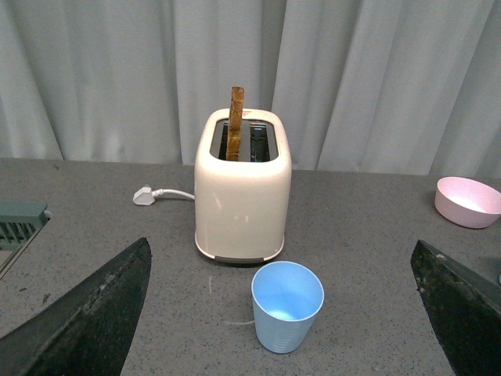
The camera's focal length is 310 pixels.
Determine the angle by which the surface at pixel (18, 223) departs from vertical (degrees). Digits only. 2
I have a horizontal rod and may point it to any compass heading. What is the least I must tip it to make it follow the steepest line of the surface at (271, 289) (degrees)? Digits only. 80
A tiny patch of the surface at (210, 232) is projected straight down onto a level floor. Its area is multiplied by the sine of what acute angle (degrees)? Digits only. 3
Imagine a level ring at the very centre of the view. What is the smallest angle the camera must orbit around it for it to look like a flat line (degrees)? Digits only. 33
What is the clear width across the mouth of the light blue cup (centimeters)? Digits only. 7.3
